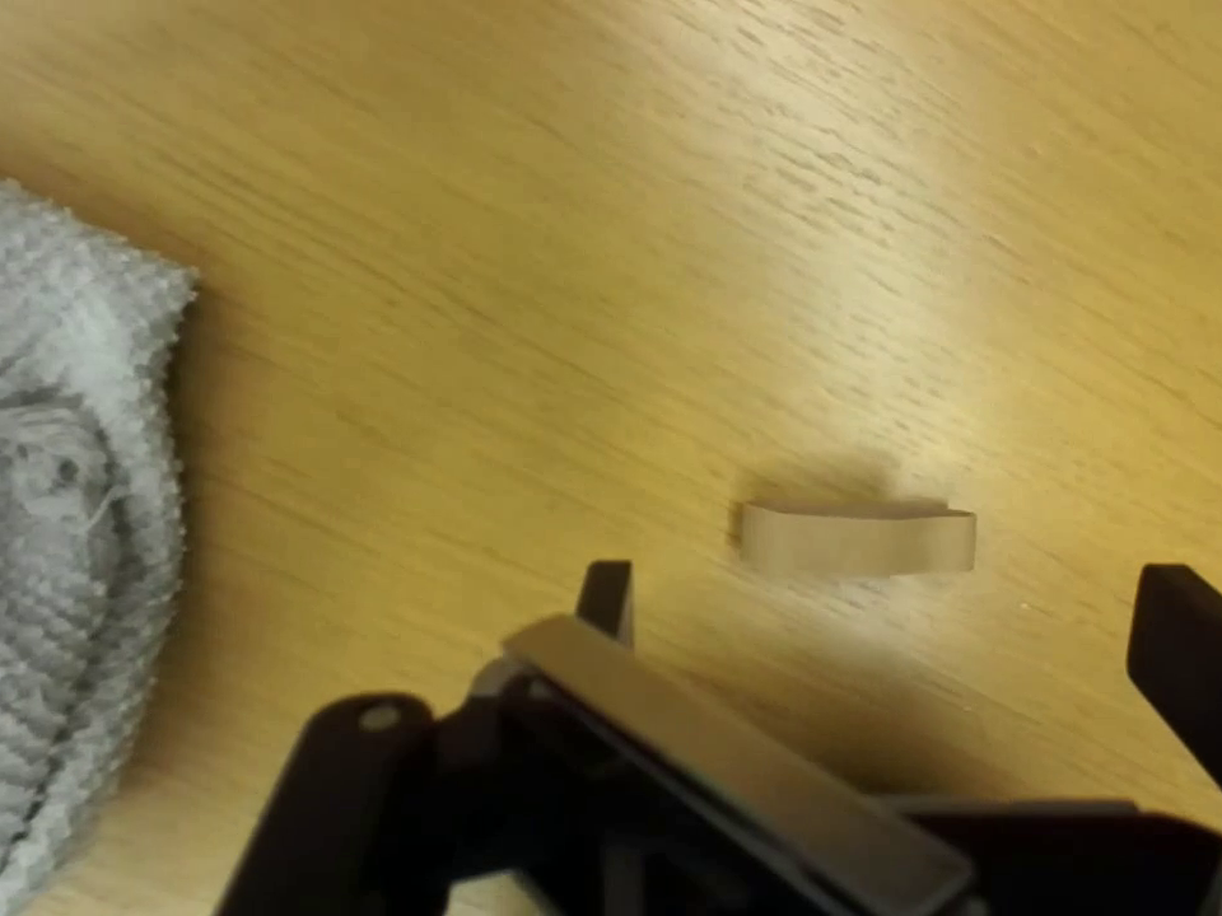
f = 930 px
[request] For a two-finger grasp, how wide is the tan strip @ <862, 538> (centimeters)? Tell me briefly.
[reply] Around 1.6 cm, I'd say.
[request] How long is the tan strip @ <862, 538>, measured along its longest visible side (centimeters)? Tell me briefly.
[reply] Estimated 5.4 cm.
